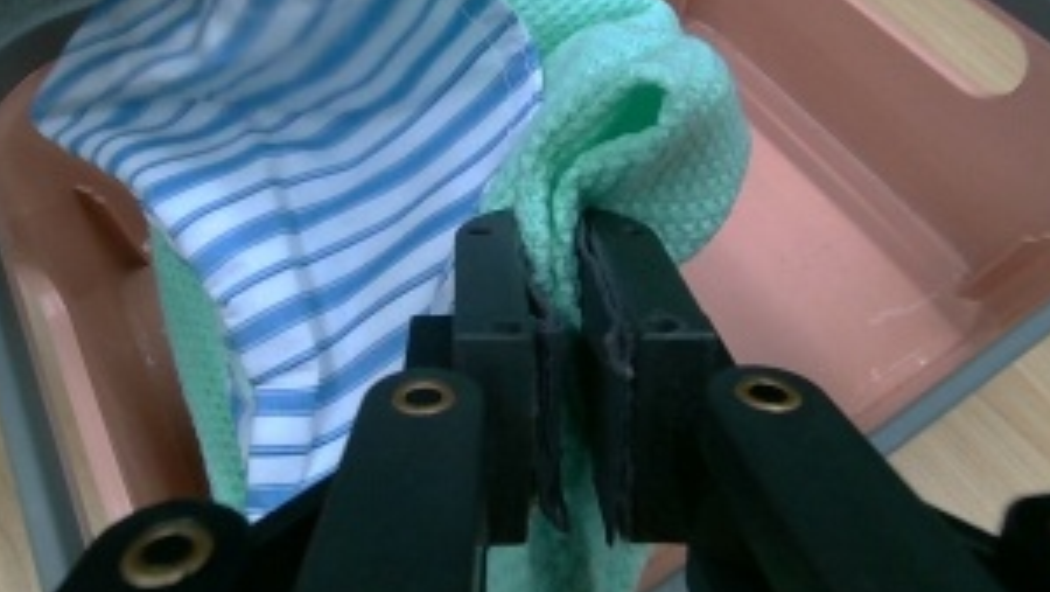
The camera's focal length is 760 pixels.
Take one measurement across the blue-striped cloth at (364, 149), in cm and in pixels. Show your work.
Real size ≈ 6.2 cm
Opposite edges: (181, 250), (537, 56)
Apparent size = sqrt((537 - 181)^2 + (250 - 56)^2) = 405 px
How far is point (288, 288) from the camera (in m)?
0.113
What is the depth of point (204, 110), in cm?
14.0
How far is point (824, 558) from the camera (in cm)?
5.0
